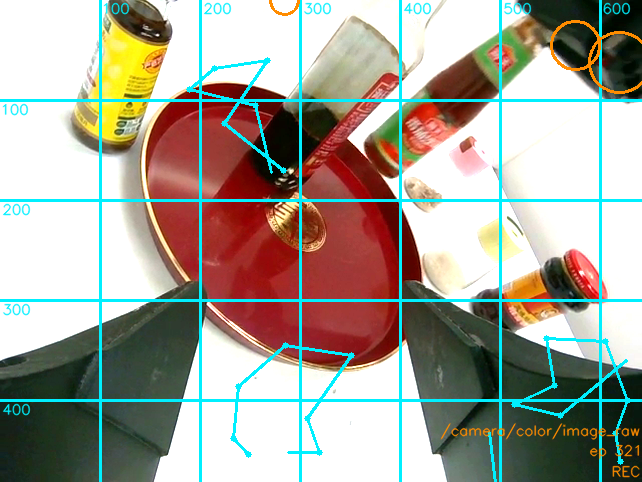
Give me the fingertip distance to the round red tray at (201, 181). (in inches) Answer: 8.4
